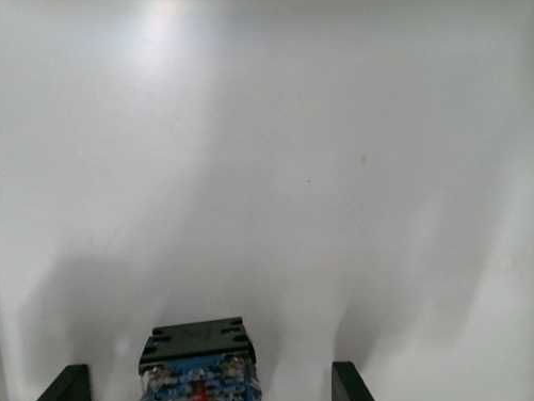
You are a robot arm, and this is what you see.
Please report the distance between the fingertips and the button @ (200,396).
4.0 centimetres
